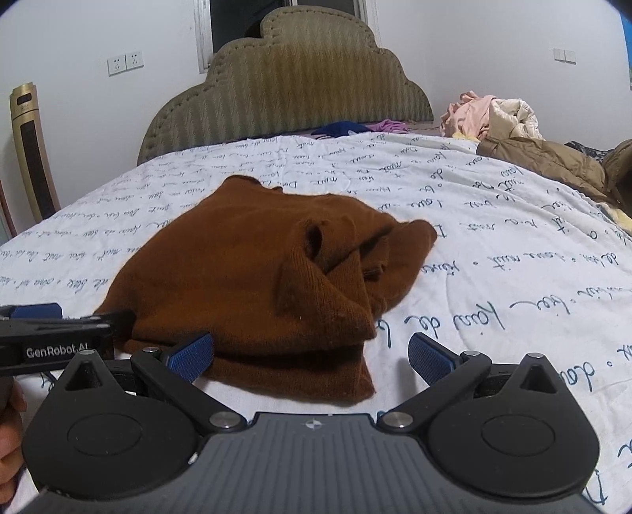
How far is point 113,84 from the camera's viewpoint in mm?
908

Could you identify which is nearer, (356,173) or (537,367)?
(537,367)

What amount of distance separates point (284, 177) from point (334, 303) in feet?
1.34

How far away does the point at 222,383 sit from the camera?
14.7cm

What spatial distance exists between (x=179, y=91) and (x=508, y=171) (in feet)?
4.48

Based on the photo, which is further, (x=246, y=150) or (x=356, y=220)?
(x=246, y=150)

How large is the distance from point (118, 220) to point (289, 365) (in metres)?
0.42

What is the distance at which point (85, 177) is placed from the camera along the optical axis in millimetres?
1007

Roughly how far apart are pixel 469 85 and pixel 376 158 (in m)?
1.94

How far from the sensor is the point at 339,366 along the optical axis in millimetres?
137

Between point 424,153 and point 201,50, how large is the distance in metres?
1.25

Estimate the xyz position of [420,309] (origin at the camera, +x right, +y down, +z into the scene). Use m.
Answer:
(0.074, 0.031, 0.191)

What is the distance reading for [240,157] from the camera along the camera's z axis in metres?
0.66

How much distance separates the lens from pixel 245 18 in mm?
1152

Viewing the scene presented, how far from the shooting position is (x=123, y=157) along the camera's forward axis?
108.8cm

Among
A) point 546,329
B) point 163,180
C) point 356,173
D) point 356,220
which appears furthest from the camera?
point 163,180

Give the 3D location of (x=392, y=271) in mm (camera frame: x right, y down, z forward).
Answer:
(57, 5, 208)

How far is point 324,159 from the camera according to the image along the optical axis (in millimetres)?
597

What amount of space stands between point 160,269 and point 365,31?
201.1 cm

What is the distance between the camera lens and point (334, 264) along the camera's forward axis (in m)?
0.17

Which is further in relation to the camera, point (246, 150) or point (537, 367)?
point (246, 150)

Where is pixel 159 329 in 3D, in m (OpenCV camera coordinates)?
(-0.093, 0.040, 0.160)

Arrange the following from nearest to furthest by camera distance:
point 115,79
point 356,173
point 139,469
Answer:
point 139,469, point 356,173, point 115,79
